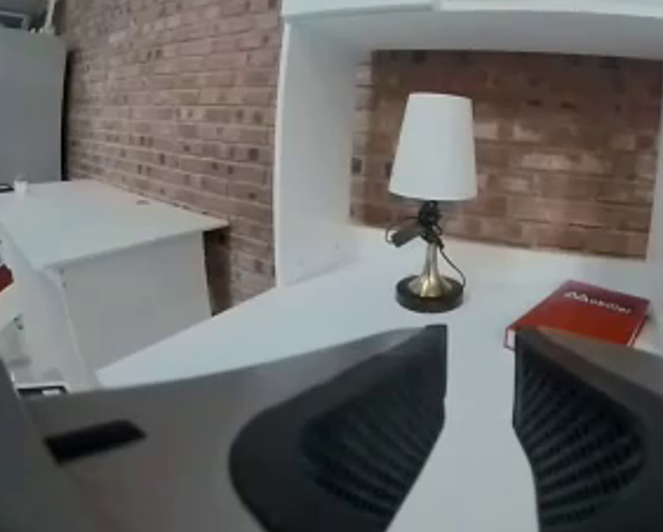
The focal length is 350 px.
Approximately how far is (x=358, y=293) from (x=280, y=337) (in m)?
0.190

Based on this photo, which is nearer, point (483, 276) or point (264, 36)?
point (483, 276)

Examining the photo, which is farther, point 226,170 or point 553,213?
point 226,170

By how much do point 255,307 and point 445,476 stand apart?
0.442m

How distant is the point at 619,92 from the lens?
0.492 meters

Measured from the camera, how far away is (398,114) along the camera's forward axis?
80.8cm

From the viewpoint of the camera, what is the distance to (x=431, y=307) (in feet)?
2.063

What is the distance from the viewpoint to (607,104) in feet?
1.693

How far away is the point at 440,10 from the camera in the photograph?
41.7 centimetres

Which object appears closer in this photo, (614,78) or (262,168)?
(614,78)

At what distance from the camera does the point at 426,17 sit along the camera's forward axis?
0.460 m

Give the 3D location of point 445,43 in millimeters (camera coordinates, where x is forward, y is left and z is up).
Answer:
(593, -203, 443)

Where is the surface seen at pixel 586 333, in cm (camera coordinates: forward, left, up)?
(44.5, -35.7, -12.4)

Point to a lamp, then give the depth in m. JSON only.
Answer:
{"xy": [429, 184], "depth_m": 0.534}

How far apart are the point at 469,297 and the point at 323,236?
34.9 cm

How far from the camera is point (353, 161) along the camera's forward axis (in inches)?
36.41

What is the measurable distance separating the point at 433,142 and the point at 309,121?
0.289 meters

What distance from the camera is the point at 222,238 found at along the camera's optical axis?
4.364ft
